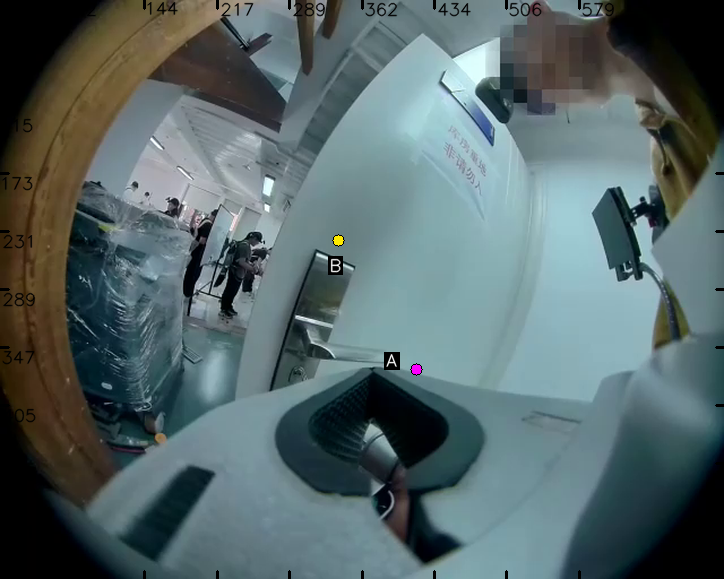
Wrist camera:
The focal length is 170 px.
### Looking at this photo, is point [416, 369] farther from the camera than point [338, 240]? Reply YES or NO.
YES

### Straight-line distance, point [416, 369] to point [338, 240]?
It's about 36.0 cm.

